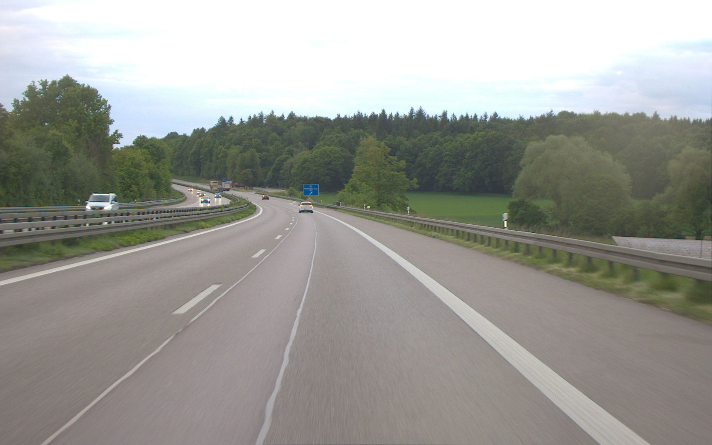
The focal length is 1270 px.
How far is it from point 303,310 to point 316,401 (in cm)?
777

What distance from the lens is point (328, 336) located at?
14032mm

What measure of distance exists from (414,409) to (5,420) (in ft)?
9.40

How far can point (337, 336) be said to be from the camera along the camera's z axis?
14.0m

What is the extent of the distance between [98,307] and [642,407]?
988 centimetres

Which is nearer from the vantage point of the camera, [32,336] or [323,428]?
[323,428]

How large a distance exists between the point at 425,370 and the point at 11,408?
380 centimetres

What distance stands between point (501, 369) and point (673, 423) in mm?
3020

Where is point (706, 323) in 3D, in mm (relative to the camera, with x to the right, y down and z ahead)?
(4428, 1317, 15944)

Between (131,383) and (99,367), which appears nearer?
(131,383)

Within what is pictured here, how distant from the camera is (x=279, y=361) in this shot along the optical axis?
39.0 feet

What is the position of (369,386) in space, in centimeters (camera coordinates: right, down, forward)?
(13, 136, 1029)

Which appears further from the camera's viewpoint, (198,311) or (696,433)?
(198,311)

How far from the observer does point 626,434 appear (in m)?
8.28

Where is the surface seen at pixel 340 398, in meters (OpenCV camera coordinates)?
(-0.10, 1.36, 9.64)

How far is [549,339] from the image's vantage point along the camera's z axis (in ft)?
45.8

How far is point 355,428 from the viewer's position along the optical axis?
8367 mm

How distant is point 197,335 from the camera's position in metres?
14.1

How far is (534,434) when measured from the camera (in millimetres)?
8201

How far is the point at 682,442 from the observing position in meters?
8.05

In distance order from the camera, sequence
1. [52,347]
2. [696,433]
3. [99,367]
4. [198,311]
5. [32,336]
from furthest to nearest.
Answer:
[198,311] > [32,336] > [52,347] > [99,367] > [696,433]

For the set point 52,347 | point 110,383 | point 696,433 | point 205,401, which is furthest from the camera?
point 52,347

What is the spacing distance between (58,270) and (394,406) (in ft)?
57.5
